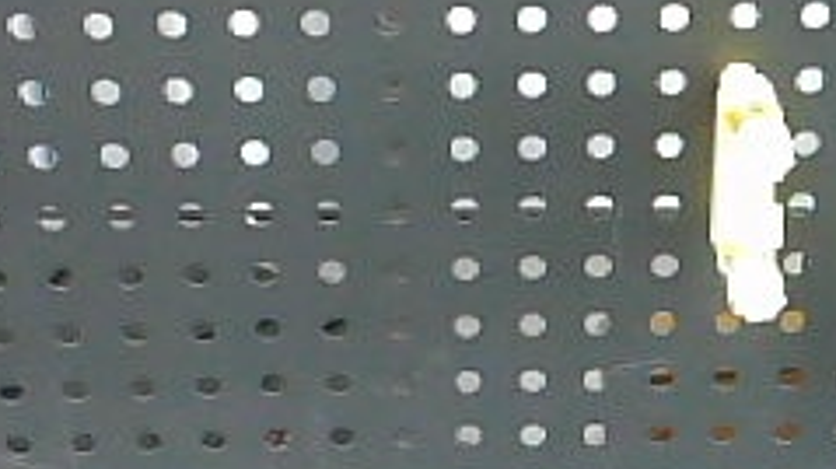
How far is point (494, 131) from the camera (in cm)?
39.4
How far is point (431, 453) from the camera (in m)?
0.433
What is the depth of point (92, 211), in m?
0.396
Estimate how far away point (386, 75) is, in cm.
38.7
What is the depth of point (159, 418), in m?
0.424
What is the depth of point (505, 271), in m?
0.411
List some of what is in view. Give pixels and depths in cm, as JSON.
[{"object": "black perforated pegboard panel", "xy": [243, 211], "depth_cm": 39.9}]
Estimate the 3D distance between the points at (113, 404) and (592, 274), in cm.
12.1
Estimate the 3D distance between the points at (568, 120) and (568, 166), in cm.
1.2
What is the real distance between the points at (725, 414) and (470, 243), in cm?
7.8
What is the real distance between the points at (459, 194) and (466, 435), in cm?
6.6
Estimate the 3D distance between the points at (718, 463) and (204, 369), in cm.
13.0
